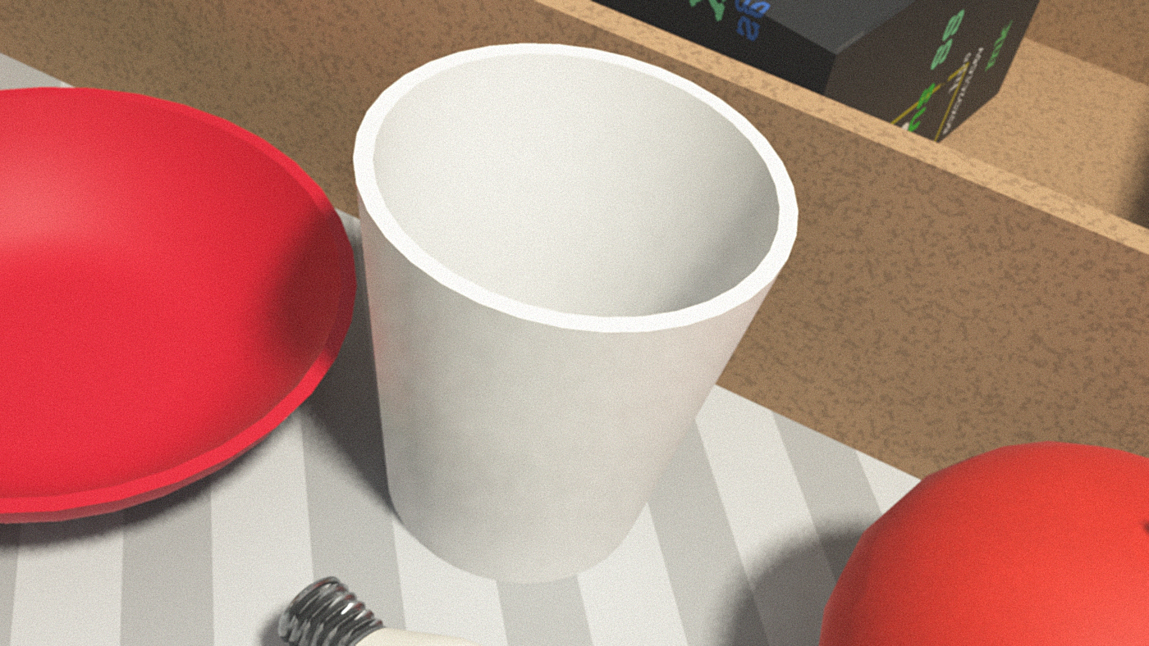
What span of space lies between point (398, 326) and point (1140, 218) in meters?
0.240

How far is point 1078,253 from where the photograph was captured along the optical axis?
25.9cm

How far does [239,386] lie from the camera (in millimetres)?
286

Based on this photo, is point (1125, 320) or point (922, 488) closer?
point (922, 488)

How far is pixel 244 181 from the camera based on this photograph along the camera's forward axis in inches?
12.10

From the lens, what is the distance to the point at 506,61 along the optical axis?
257 millimetres

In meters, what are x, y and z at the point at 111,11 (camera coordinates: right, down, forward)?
(-0.108, -0.073, 0.334)

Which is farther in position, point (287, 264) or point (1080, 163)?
point (1080, 163)

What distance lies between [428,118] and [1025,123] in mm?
221

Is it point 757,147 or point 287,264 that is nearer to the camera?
point 757,147

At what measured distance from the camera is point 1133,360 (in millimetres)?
267

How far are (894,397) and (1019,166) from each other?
12.6cm

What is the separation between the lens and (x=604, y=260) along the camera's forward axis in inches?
11.14

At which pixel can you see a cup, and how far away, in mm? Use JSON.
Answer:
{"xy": [566, 229], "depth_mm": 281}

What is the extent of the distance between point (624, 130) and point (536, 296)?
4.2 cm

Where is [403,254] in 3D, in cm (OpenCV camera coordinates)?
(-2.6, -1.0, 21.5)

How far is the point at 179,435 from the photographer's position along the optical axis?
27.9cm

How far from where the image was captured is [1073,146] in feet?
1.330
